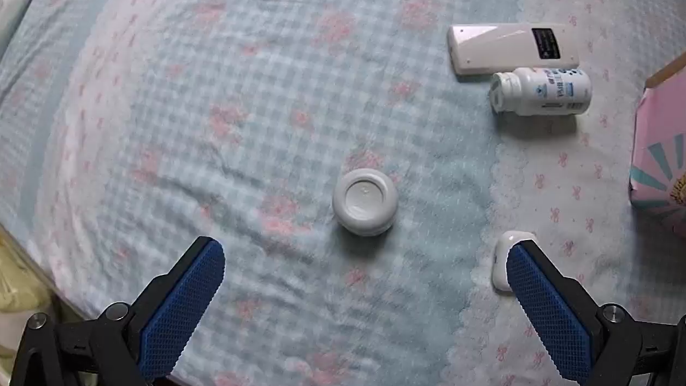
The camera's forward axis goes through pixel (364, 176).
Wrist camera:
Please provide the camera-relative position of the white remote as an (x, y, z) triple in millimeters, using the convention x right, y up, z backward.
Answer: (155, 102, -324)
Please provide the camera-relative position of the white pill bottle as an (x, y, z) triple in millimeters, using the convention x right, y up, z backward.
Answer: (165, 51, -287)
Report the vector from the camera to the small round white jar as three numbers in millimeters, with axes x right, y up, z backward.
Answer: (-2, -46, -270)
